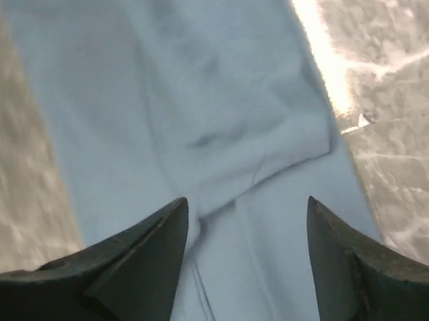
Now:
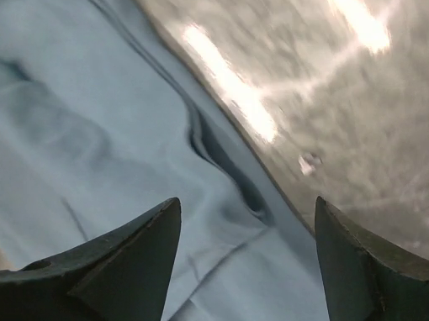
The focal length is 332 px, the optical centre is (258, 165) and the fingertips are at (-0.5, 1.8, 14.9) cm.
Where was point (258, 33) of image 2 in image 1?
[362, 28]
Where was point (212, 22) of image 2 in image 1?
[331, 9]
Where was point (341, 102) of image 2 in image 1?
[400, 86]
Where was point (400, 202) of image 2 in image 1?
[417, 159]
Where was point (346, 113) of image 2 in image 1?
[401, 95]
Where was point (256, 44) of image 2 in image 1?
[357, 34]
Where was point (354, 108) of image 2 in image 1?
[407, 93]
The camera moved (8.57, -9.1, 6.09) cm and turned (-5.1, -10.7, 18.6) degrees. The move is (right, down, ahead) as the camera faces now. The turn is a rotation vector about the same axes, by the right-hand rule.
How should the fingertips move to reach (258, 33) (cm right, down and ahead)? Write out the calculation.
In image 1: (362, 28)
Lens distortion: small
Without the rotation = (362, 28) rotated by (5.1, 10.7, -18.6) degrees = (379, -59)
Shift in x = 379 - 258 = 121 px
Pixels from centre = 379 - 258 = 121 px
Depth = (focal length × move right - pixels from centre × move ahead) / shift = (332 × 8.57 - 121 × 6.09) / 121 = (2845.24 - 736.89) / 121 = 2108.35 / 121 = 17.4 cm
Right of the camera = (x - centre x) × depth / focal length = (258 - 258) × 17.4 / 332 = 0.0 cm
Down from the camera = (y - centre y) × depth / focal length = (33 - 165) × 17.4 / 332 = -6.9 cm
From the fingertips = (right, down, depth) - fingertips = (0.0, -6.9, 17.4) - (-0.5, 1.8, 14.9) = (0.5, -8.7, 2.5) cm
Between the fingers? no
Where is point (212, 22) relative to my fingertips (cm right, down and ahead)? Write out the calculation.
In image 1: (331, 9)
Lens distortion: small
Without the rotation = (331, 9) rotated by (5.1, 10.7, -18.6) degrees = (338, -64)
Shift in x = 338 - 212 = 126 px
Pixels from centre = 338 - 258 = 80 px
Depth = (focal length × move right - pixels from centre × move ahead) / shift = (332 × 8.57 - 80 × 6.09) / 126 = (2845.24 - 487.2) / 126 = 2358.04 / 126 = 18.7 cm
Right of the camera = (x - centre x) × depth / focal length = (212 - 258) × 18.7 / 332 = -2.6 cm
Down from the camera = (y - centre y) × depth / focal length = (22 - 165) × 18.7 / 332 = -8.1 cm
From the fingertips = (right, down, depth) - fingertips = (-2.6, -8.1, 18.7) - (-0.5, 1.8, 14.9) = (-2.1, -9.9, 3.8) cm
Between the fingers? no
